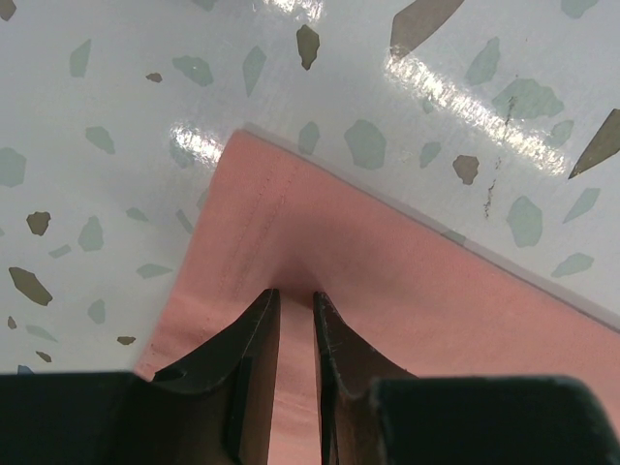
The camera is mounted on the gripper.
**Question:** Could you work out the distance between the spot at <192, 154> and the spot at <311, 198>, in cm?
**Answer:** About 4.6 centimeters.

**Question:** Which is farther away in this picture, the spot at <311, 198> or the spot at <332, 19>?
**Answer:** The spot at <311, 198>.

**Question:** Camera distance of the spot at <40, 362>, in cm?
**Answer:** About 18.2 centimeters.

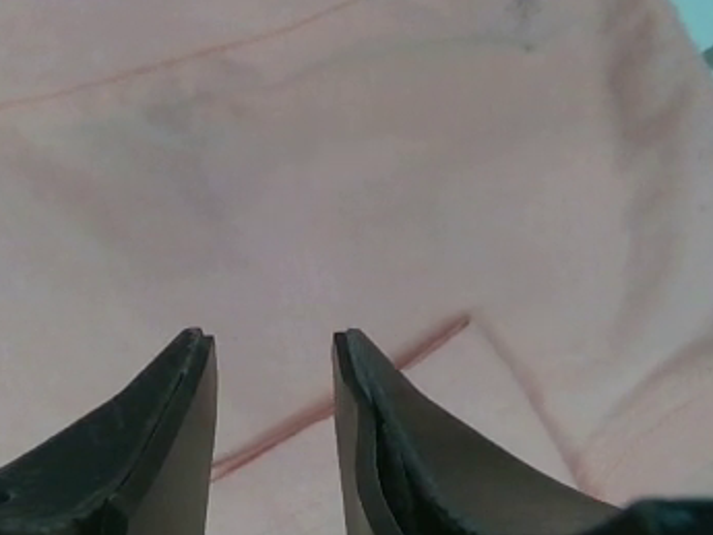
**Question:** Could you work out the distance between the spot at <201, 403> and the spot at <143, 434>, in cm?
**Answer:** About 3.3 centimeters.

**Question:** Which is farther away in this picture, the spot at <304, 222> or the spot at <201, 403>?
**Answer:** The spot at <304, 222>.

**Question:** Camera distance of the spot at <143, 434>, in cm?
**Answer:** About 9.2 centimeters.

